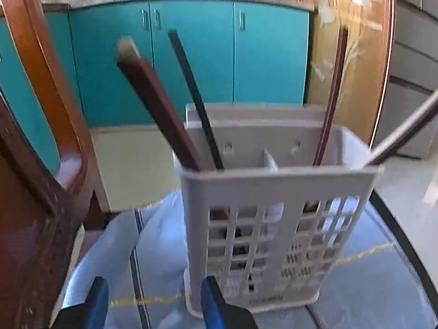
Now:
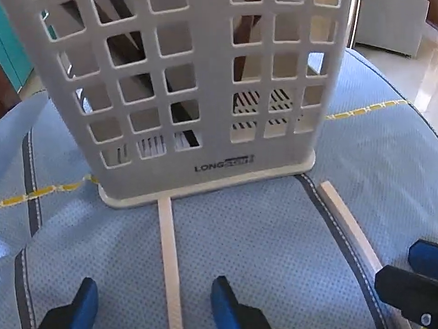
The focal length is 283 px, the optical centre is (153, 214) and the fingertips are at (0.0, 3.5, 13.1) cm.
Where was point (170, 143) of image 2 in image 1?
[241, 289]
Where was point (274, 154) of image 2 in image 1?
[295, 295]
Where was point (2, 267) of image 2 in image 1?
out of view
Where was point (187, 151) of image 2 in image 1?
[248, 294]
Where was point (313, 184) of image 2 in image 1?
[314, 312]
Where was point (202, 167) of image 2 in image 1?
[253, 301]
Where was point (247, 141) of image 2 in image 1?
[282, 289]
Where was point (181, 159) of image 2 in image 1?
[245, 298]
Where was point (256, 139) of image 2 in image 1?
[287, 288]
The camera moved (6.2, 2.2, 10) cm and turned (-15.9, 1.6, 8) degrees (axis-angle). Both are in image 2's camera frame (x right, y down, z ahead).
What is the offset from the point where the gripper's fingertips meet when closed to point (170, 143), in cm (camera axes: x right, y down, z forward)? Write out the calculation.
Same point in image 1: (241, 289)
Lens distortion: too large to triangulate
Depth by eye ~ 12.1 cm
Right of the camera = (x - centre x) * depth / focal length = (170 - 153) * 12.1 / 283 = 0.7 cm
Down from the camera = (y - centre y) * depth / focal length = (143 - 214) * 12.1 / 283 = -3.0 cm
From the fingertips = (right, down, depth) - fingertips = (0.7, -3.0, 12.1) - (0.0, 3.5, 13.1) = (0.7, -6.5, -1.0) cm
Between the fingers? no
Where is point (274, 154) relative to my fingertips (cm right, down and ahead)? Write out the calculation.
Same point in image 1: (295, 295)
Lens distortion: too large to triangulate
Depth by eye ~ 13.5 cm
Right of the camera ~ 6.3 cm
Down from the camera ~ -3.1 cm
From the fingertips = (right, down, depth) - fingertips = (6.3, -3.1, 13.5) - (0.0, 3.5, 13.1) = (6.3, -6.6, 0.4) cm
Between the fingers? no
